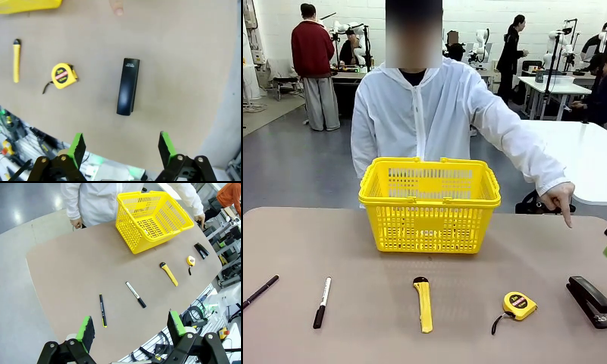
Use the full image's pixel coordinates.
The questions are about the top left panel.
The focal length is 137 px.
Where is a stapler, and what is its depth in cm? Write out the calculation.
Pixel: (128, 85)
Opposite edges: (124, 115), (132, 58)
Apparent span = √((132 − 124)² + (115 − 58)²) = 58 px
Actual span ≈ 11.0 cm
Depth = focal length × actual span ÷ apparent span = 137 × 11.0 ÷ 58 = 26.0 cm
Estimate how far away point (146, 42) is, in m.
0.28
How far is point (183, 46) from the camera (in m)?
0.27
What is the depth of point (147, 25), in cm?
27.0
